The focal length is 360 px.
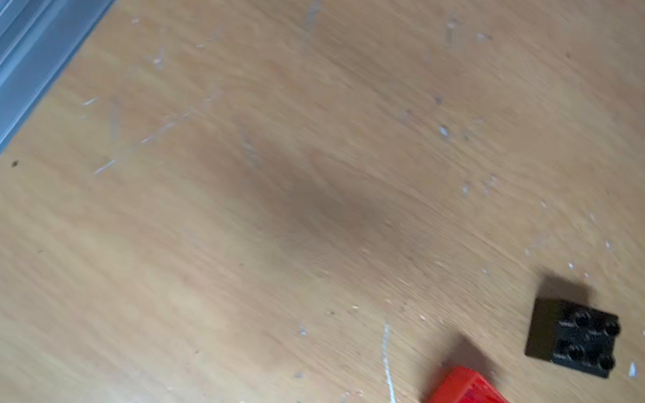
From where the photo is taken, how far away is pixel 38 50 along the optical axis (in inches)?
8.06

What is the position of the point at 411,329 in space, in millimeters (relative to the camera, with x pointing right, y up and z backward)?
(49, -68, -208)

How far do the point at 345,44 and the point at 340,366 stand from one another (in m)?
0.177

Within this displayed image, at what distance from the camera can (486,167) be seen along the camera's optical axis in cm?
23.5

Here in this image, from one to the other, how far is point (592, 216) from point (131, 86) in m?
0.280

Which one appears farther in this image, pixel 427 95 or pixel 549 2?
pixel 549 2

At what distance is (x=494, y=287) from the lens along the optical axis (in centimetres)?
22.1

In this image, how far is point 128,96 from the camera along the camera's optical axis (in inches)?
8.16

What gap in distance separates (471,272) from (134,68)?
225 mm

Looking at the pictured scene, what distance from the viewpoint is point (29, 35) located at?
207 mm

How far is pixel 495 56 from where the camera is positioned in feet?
0.823

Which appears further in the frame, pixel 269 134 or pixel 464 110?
pixel 464 110

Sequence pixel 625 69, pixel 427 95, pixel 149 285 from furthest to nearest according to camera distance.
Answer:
pixel 625 69
pixel 427 95
pixel 149 285

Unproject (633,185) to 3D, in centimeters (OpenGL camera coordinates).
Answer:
(18.2, 0.6, -24.9)

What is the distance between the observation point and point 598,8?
0.884 ft

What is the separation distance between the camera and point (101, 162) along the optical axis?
197mm

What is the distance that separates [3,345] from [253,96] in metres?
0.191

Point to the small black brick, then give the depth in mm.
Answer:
(571,339), 201 mm
